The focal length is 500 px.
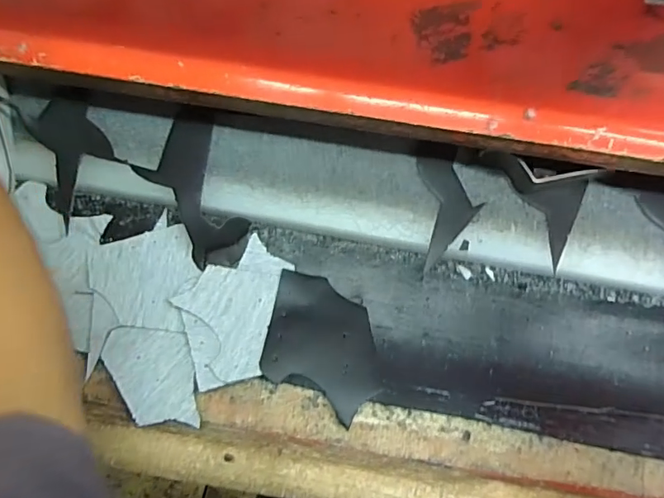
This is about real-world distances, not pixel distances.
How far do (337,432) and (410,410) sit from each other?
0.224 ft

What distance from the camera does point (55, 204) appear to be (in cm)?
48.8

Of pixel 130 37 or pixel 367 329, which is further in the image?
pixel 367 329

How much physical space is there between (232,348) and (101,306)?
12.7 centimetres

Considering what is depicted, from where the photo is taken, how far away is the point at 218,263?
0.475m

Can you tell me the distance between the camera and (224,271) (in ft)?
1.530

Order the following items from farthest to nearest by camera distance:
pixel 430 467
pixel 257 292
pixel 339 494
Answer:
pixel 257 292
pixel 430 467
pixel 339 494

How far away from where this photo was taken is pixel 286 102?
1.321ft

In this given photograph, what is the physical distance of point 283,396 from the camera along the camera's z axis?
431 mm

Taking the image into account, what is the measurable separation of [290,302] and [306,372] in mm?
68

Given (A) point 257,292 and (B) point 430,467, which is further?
(A) point 257,292

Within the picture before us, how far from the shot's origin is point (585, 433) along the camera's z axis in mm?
424

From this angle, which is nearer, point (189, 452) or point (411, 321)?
point (189, 452)

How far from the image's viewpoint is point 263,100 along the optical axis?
407mm

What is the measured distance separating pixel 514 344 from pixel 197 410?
11.47 inches

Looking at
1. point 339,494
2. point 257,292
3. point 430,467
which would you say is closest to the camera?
point 339,494

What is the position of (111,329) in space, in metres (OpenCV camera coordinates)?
(-0.198, 0.073, 0.434)

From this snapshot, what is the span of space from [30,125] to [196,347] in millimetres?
252

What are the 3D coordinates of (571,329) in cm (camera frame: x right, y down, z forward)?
(22.3, 7.7, 46.4)

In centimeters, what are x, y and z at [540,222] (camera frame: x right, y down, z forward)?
(18.6, -2.2, 45.2)

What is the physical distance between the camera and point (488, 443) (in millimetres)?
426

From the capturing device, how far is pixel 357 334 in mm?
453

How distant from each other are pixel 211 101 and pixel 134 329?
8.29 inches
